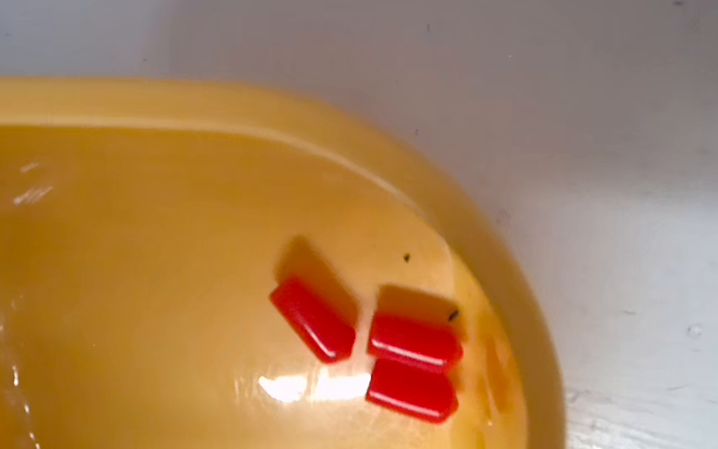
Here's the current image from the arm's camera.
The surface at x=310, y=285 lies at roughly 15.4 cm from the camera.
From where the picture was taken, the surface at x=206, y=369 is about 16.7 cm away.
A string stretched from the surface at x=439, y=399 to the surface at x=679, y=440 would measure 7.1 cm.
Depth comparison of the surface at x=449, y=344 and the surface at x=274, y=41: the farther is the surface at x=274, y=41.
